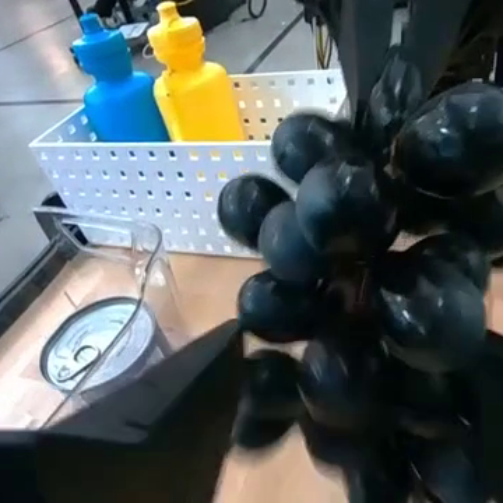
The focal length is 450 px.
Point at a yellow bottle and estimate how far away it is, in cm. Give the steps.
Location: (194, 88)
Edge pixels: (156, 83), (220, 66)
Size in the image = √((220 - 156)² + (83 - 66)²) = 66 px
Real size ≈ 6.2 cm
Distance = focal length · real size / size in the image = 450 · 6.2 / 66 = 42.3 cm
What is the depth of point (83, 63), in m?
0.414
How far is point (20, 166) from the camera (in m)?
2.853
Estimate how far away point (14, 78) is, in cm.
429.9
